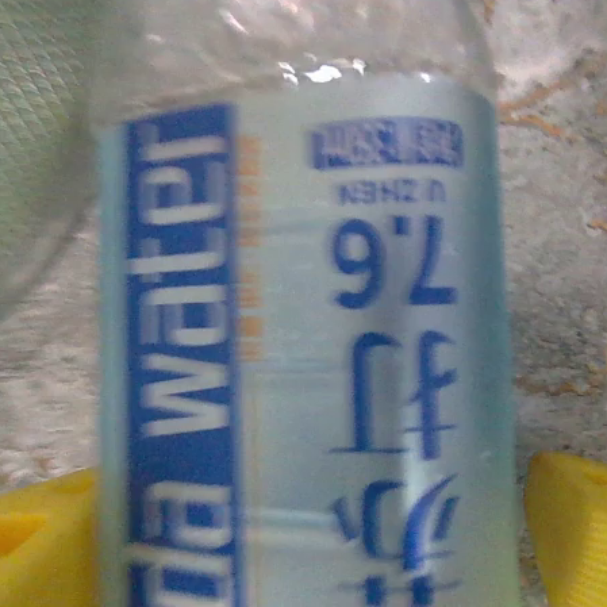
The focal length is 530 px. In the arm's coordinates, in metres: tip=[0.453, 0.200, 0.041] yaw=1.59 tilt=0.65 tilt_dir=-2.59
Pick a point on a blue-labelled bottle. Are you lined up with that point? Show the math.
Blue-labelled bottle: pixel (307, 403)
Spot straight below the gripper: (340, 483)
Gap right in the image ≈ 0.010 m, ignoring height (the point only appears left of the landing spot because of the viewpoint)
Gap up in the image ≈ 0.018 m
Image right, in the arm's axes = (cos(yaw), sin(yaw)) = (cos(1.59), sin(1.59)) = (-0.019, 1.000)
Image up, in the arm's axes = (-sin(yaw), cos(yaw)) = (-1.000, -0.019)
Move = gap right · image right + gap up · image up = 0.010 · (-0.019, 1.000) + 0.018 · (-1.000, -0.019) = (-0.018, 0.010) m
Target = tip + move = (0.453, 0.200) + (-0.018, 0.010) = (0.435, 0.210) m
Length of the move = √((-0.018)² + 0.010²) = 0.021 m
Lined up (within 0.02 m)? 0.021 ≥ 0.02, so no
